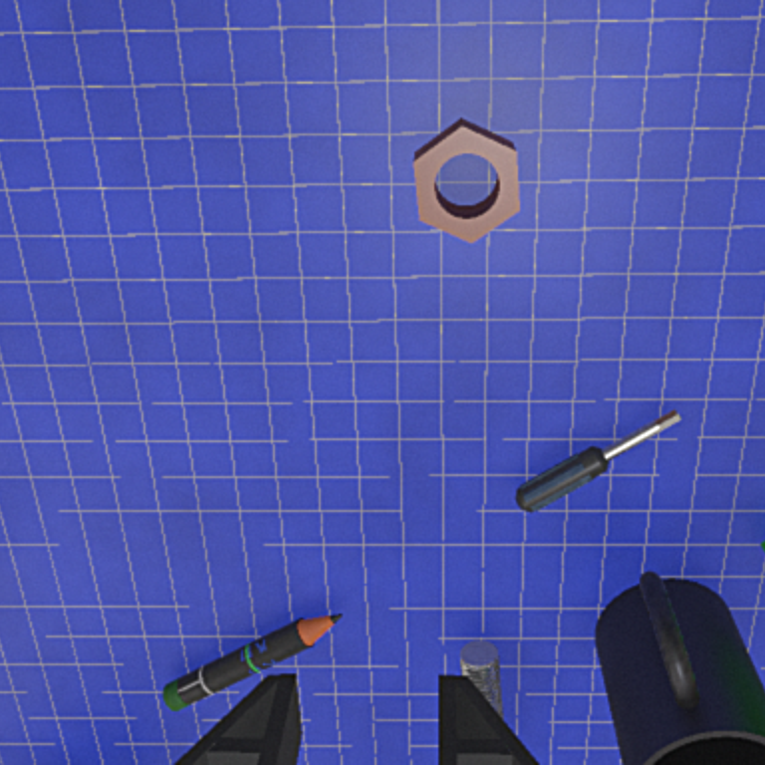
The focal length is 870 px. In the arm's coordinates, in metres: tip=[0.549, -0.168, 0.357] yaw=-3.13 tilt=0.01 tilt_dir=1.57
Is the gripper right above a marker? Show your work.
Marker: at (246, 662)
Going straight down, the gripper lands at: (418, 200)
Gap right in the picture ≈ -0.091 m
Gap up in the picture ≈ -0.232 m
Picture right, in the arm's axes = (cos(yaw), sin(yaw)) = (cos(-3.13), sin(-3.13)) = (-1.000, -0.012)
Picture up, in the arm's axes = (-sin(yaw), cos(yaw)) = (0.012, -1.000)
Move = gap right × picture right + gap up × picture up = -0.091 × (-1.000, -0.012) + (-0.232) × (0.012, -1.000) = (0.088, 0.233) m
Goal = tip + move = (0.549, -0.168) + (0.088, 0.233) = (0.637, 0.065) m
Length of the move = √(0.088² + 0.233²) = 0.249 m
Lined up (within 0.02 m)? 0.249 ≥ 0.02, so no
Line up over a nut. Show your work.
Nut: at (487, 208)
Going straight down, the gripper lands at: (418, 200)
Gap right in the picture ≈ 0.027 m
Gap up in the picture ≈ 0.001 m
Picture right, in the arm's axes = (cos(yaw), sin(yaw)) = (cos(-3.13), sin(-3.13)) = (-1.000, -0.012)
Picture up, in the arm's axes = (-sin(yaw), cos(yaw)) = (0.012, -1.000)
Move = gap right × picture right + gap up × picture up = 0.027 × (-1.000, -0.012) + 0.001 × (0.012, -1.000) = (-0.027, -0.001) m
Goal = tip + move = (0.549, -0.168) + (-0.027, -0.001) = (0.522, -0.169) m
Length of the move = √((-0.027)² + (-0.001)²) = 0.027 m
Lined up before moving (within 0.02 m)? 0.027 ≥ 0.02, so no
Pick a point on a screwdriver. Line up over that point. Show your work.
Screwdriver: at (582, 467)
Going straight down, the gripper lands at: (418, 200)
Gap right in the picture ≈ 0.072 m
Gap up in the picture ≈ -0.118 m
Picture right, in the arm's axes = (cos(yaw), sin(yaw)) = (cos(-3.13), sin(-3.13)) = (-1.000, -0.012)
Picture up, in the arm's axes = (-sin(yaw), cos(yaw)) = (0.012, -1.000)
Move = gap right × picture right + gap up × picture up = 0.072 × (-1.000, -0.012) + (-0.118) × (0.012, -1.000) = (-0.073, 0.117) m
Goal = tip + move = (0.549, -0.168) + (-0.073, 0.117) = (0.476, -0.051) m
Length of the move = √((-0.073)² + 0.117²) = 0.138 m
Lined up before moving (within 0.02 m)? 0.138 ≥ 0.02, so no
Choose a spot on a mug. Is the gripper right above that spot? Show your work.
Mug: at (686, 704)
Going straight down, the gripper lands at: (418, 200)
Gap right in the picture ≈ 0.109 m
Gap up in the picture ≈ -0.188 m
Picture right, in the arm's axes = (cos(yaw), sin(yaw)) = (cos(-3.13), sin(-3.13)) = (-1.000, -0.012)
Picture up, in the arm's axes = (-sin(yaw), cos(yaw)) = (0.012, -1.000)
Move = gap right × picture right + gap up × picture up = 0.109 × (-1.000, -0.012) + (-0.188) × (0.012, -1.000) = (-0.111, 0.187) m
Goal = tip + move = (0.549, -0.168) + (-0.111, 0.187) = (0.438, 0.019) m
Length of the move = √((-0.111)² + 0.187²) = 0.217 m
Lined up (within 0.02 m)? 0.217 ≥ 0.02, so no
